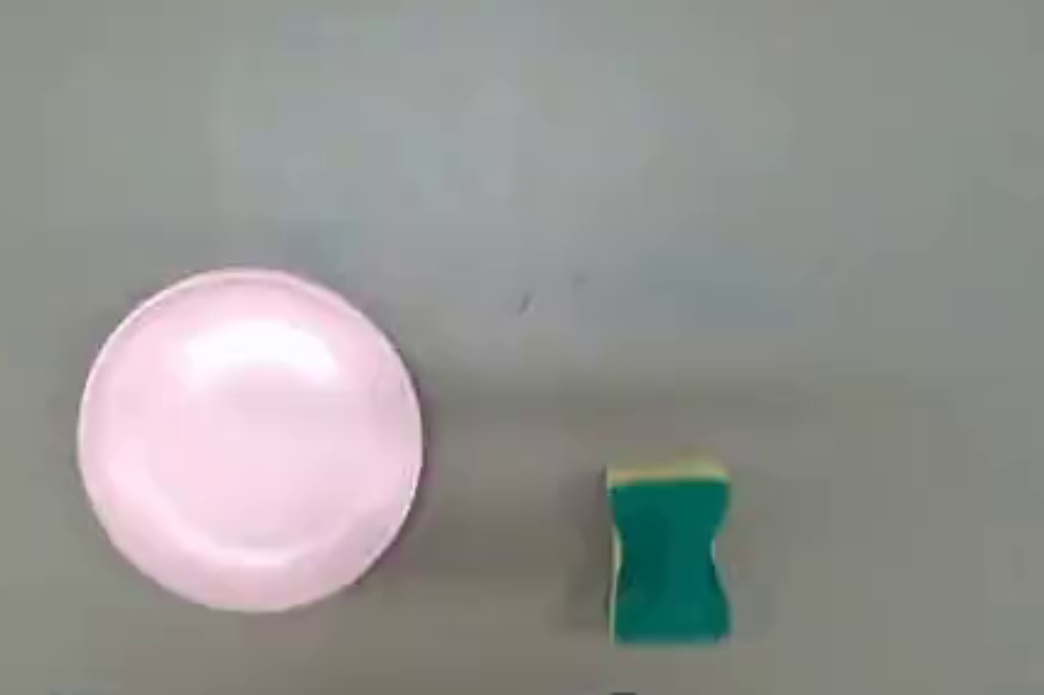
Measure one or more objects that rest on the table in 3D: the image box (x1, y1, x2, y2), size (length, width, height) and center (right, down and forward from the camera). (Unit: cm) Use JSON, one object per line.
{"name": "pink plate", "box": [79, 270, 423, 612], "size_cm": [19.5, 19.4, 1.9], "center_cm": [-15.8, 5.5, 54.3]}

